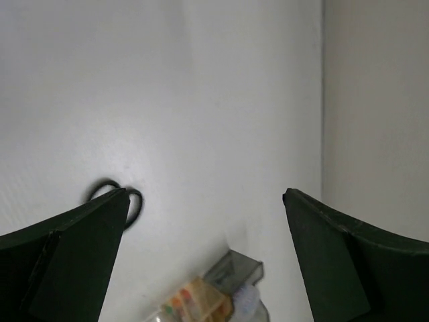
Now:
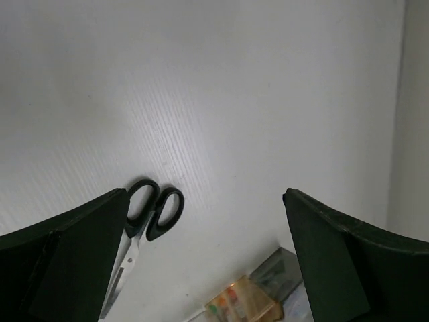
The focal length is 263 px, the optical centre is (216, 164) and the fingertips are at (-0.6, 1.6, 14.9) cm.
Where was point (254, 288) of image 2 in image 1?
[206, 287]
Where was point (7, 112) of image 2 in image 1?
out of view
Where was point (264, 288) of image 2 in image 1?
[216, 285]
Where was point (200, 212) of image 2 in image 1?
[157, 213]
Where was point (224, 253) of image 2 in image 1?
[178, 254]
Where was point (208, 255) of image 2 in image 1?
[164, 255]
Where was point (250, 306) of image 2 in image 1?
[202, 303]
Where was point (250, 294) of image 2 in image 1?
[203, 292]
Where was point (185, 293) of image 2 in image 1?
[142, 294]
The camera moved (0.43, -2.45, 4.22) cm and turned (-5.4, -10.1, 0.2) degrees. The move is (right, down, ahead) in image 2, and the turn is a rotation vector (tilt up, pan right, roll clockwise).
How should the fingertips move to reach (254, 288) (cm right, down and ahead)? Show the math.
Same point in image 1: (206, 287)
Lens distortion: small
With the camera's turn undone = (206, 287) rotated by (5.4, 10.1, -0.2) degrees = (253, 259)
Disparity in y = 259 - 288 = -29 px
Pixels from centre = 259 - 164 = 95 px
Depth = (focal length * move down - pixels from centre * move ahead) / disparity = (263 * (-2.45) - 95 * 4.22) / (-29) = (-644.35 - 400.9) / (-29) = -1045.25 / (-29) = 36.0 cm
Right of the camera = (x - centre x) * depth / focal length = (254 - 216) * 36.0 / 263 = 5.2 cm
Down from the camera = (y - centre y) * depth / focal length = (288 - 164) * 36.0 / 263 = 17.0 cm
From the fingertips = (right, down, depth) - fingertips = (5.2, 17.0, 36.0) - (-0.6, 1.6, 14.9) = (5.8, 15.4, 21.1) cm
Between the fingers? no
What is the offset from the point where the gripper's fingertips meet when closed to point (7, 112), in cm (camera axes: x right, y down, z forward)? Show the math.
Same point in image 1: out of view, so can't triangulate
Depth ~ 18.6 cm
Right of the camera ~ -15.0 cm
Down from the camera ~ -3.8 cm
From the fingertips = (right, down, depth) - fingertips = (-15.0, -3.8, 18.6) - (-0.6, 1.6, 14.9) = (-14.4, -5.4, 3.7) cm
Between the fingers? no
